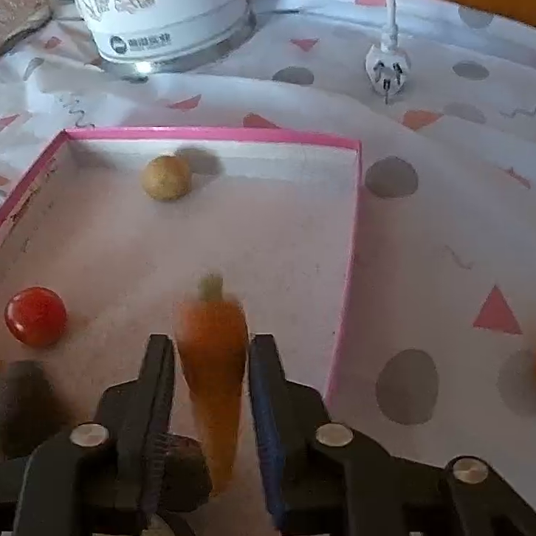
Determine the physical width of the tan fruit seen at [168, 176]. Use m. No need to be exact. Just the number.
0.03

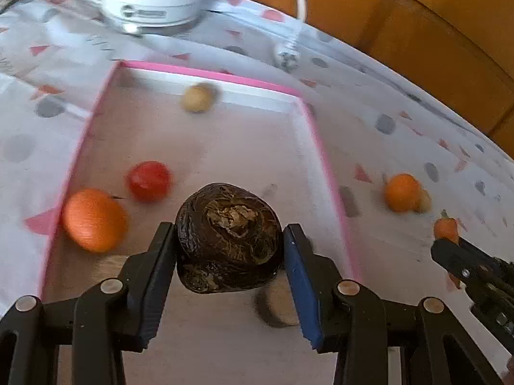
Determine the physical width of the dark brown round fruit seen at [229, 232]. Use m. No need to be exact. Just the number.
0.04

